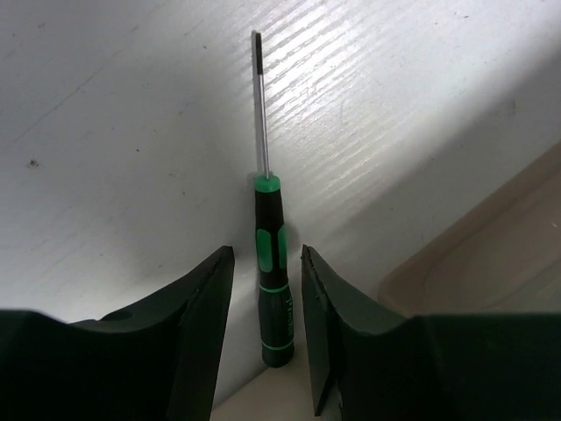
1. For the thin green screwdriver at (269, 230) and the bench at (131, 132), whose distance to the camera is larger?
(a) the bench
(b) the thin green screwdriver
(b) the thin green screwdriver
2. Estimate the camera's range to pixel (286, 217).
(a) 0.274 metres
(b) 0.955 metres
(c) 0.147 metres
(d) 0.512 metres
(c) 0.147 metres
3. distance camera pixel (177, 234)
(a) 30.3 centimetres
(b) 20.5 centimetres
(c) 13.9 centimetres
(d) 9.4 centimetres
(c) 13.9 centimetres
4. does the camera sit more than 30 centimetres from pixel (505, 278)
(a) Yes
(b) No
(b) No
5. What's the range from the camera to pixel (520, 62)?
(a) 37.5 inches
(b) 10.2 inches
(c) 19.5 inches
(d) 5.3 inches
(d) 5.3 inches
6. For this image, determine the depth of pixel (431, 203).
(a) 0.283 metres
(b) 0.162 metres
(b) 0.162 metres
